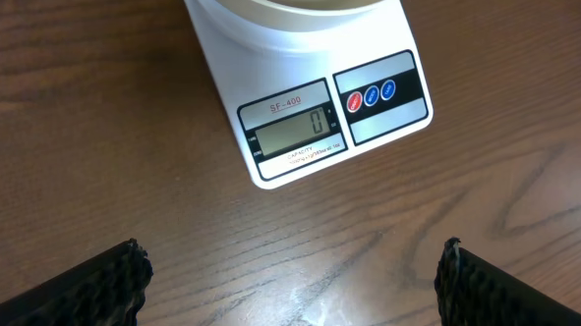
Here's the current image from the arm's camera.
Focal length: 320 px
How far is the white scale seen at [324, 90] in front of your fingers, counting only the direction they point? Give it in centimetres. about 15.4 cm
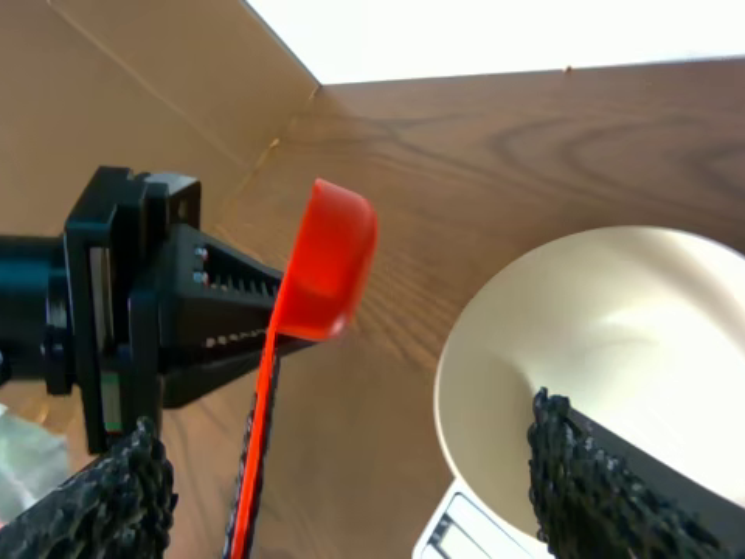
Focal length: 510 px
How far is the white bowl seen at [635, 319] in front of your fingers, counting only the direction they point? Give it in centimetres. about 17.9 cm
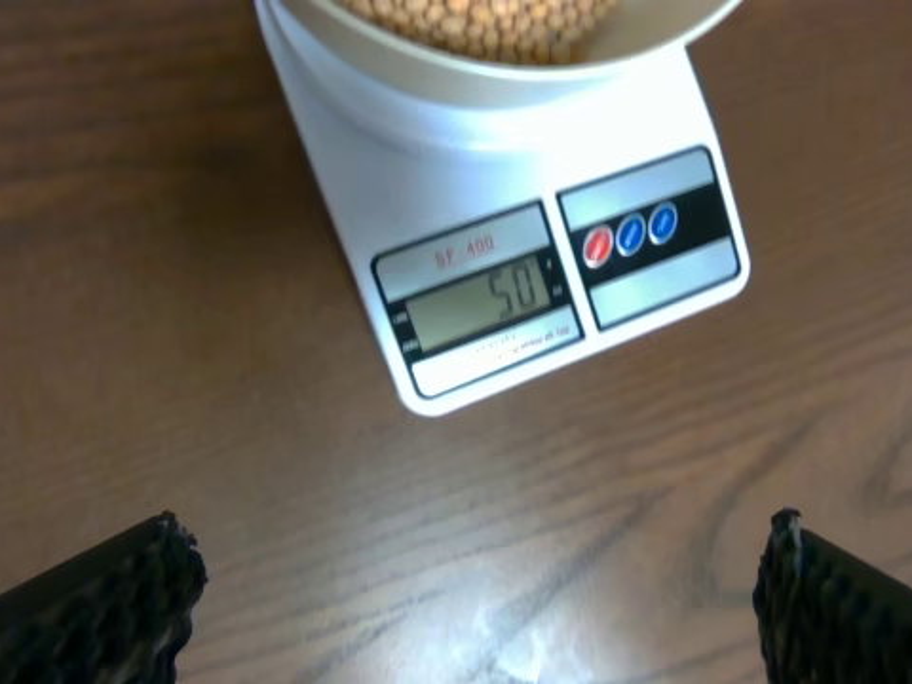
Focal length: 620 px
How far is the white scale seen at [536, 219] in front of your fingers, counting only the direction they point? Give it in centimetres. about 15.4 cm
